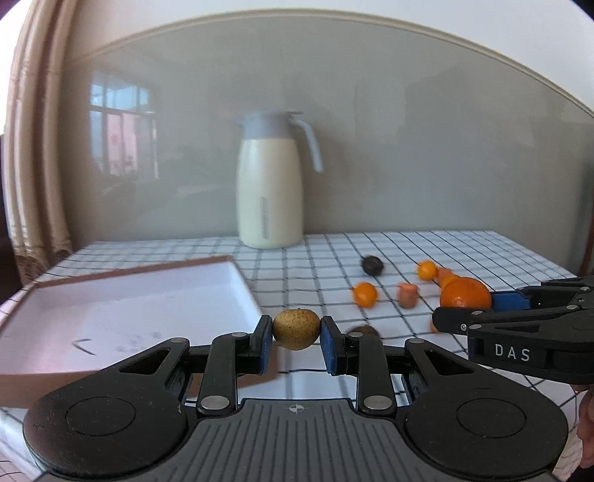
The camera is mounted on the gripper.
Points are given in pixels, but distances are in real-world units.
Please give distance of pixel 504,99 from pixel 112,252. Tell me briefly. About 1.137 m apart.
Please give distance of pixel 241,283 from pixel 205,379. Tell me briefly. About 0.258 m apart.
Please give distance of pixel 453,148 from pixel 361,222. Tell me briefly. About 0.329 m apart.
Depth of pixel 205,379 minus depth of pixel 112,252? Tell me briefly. -0.462 m.
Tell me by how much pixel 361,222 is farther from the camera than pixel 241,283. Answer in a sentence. Pixel 361,222 sits 0.327 m further back.
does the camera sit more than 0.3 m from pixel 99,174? yes
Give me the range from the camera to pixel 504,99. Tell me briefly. 0.549 m, roughly.
